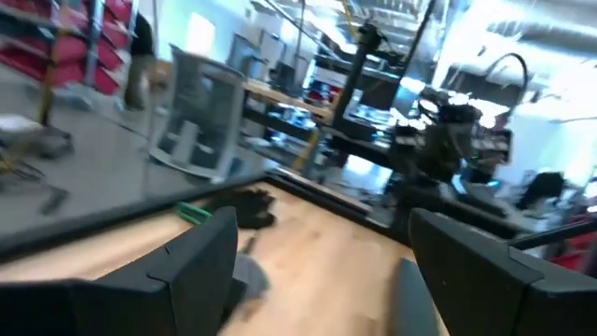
Operator: how much do we shift the wrist sideways to center the fingers on the black strip at pixel (x=35, y=239)
[1] 307 mm right
[2] 307 mm left
Robot: 2
Operator: Depth of the black strip at pixel (x=35, y=239) from the viewer?
[1] 334 mm
[2] 563 mm
Robot: 1
Operator: In the image, to point at the black strip at pixel (x=35, y=239), up or down for the end effector?
[1] down
[2] up
Robot: 1
